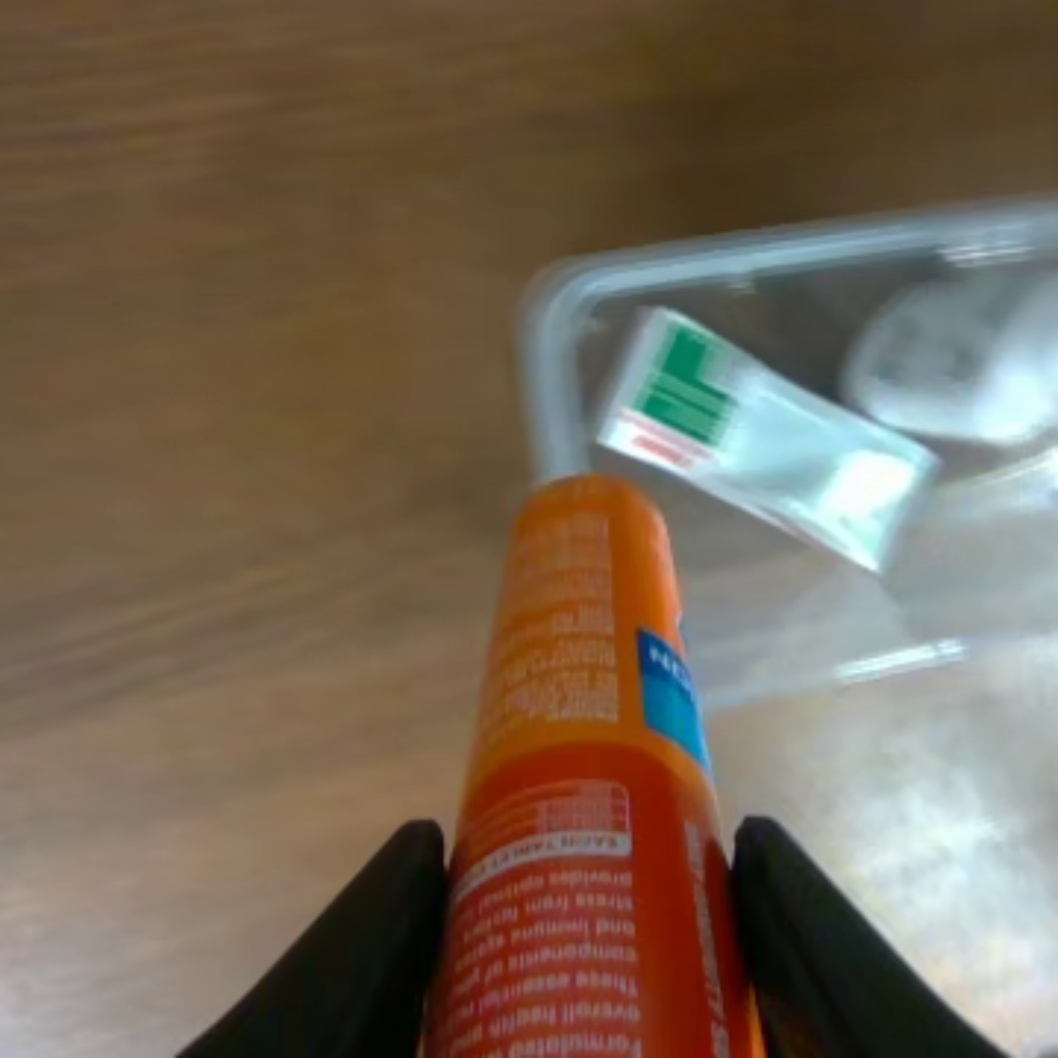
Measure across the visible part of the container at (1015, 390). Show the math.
True span ≈ 18.4 cm
Opposite edges: (988, 206), (1050, 627)
Span in the image = √((1050 − 988)² + (627 − 206)²) = 426 px
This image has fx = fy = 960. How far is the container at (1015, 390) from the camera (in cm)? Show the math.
Distance from the camera = focal length × true span ÷ span in the image = 960 × 18.4 ÷ 426 = 41.5 cm
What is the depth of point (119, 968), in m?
0.359
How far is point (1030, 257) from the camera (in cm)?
38.9
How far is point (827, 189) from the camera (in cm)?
36.4
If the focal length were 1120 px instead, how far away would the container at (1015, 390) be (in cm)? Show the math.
Distance from the camera = focal length × true span ÷ span in the image = 1120 × 18.4 ÷ 426 = 48.4 cm
